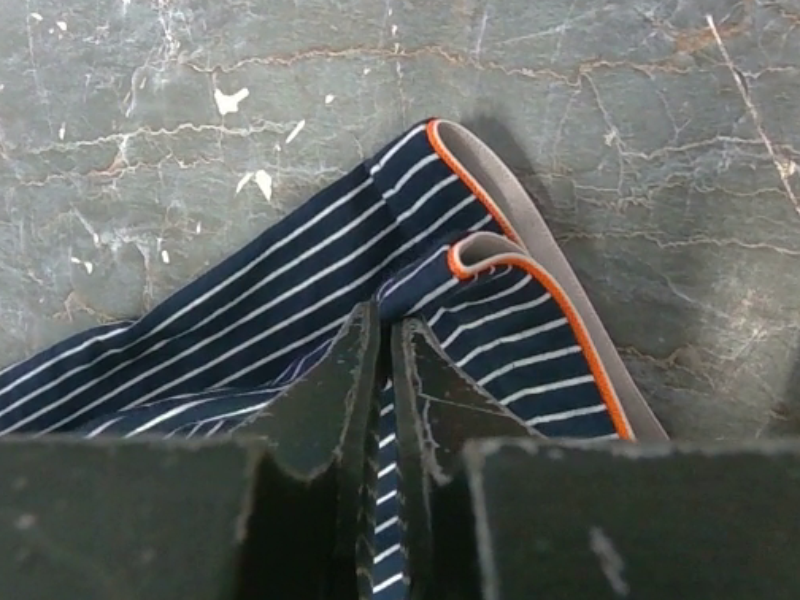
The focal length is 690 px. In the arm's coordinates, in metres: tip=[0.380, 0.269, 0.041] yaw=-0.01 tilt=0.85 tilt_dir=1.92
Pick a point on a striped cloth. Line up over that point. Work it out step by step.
Striped cloth: pixel (264, 299)
Going straight down, the gripper lands at: (428, 292)
Offset right in the image: about -0.046 m
Offset up in the image: about -0.004 m
Image right, in the arm's axes = (cos(yaw), sin(yaw)) = (cos(-0.01), sin(-0.01)) = (1.000, -0.010)
Image up, in the arm's axes = (-sin(yaw), cos(yaw)) = (0.010, 1.000)
Move = offset right * image right + offset up * image up = -0.046 * (1.000, -0.010) + (-0.004) * (0.010, 1.000) = (-0.046, -0.004) m
New position = tip + move = (0.380, 0.269) + (-0.046, -0.004) = (0.334, 0.265) m
Distance to move = sqrt((-0.046)^2 + (-0.004)^2) = 0.046 m
Lined up already (within 0.02 m)? 0.046 >= 0.02, so no
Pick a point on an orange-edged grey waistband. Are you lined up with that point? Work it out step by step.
Orange-edged grey waistband: pixel (526, 272)
Going straight down, the gripper lands at: (428, 292)
Offset right in the image: about 0.028 m
Offset up in the image: about 0.009 m
Image right, in the arm's axes = (cos(yaw), sin(yaw)) = (cos(-0.01), sin(-0.01)) = (1.000, -0.010)
Image up, in the arm's axes = (-sin(yaw), cos(yaw)) = (0.010, 1.000)
Move = offset right * image right + offset up * image up = 0.028 * (1.000, -0.010) + 0.009 * (0.010, 1.000) = (0.028, 0.009) m
New position = tip + move = (0.380, 0.269) + (0.028, 0.009) = (0.408, 0.278) m
Distance to move = sqrt(0.028^2 + 0.009^2) = 0.029 m
Lined up (within 0.02 m)? 0.029 >= 0.02, so no
